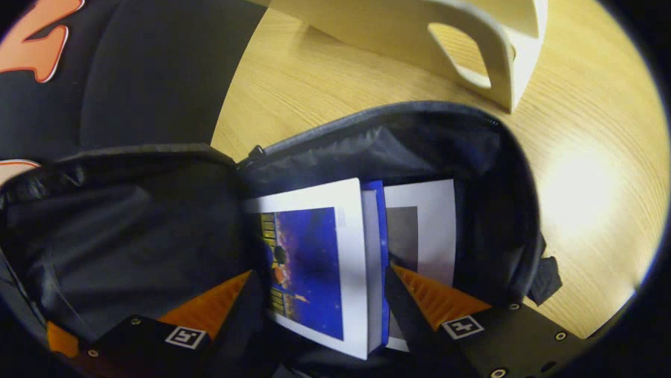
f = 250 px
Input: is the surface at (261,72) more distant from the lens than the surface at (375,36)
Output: Yes.
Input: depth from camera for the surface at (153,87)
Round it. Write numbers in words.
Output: Thirty-three centimetres.
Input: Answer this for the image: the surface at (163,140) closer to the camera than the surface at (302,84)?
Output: No.
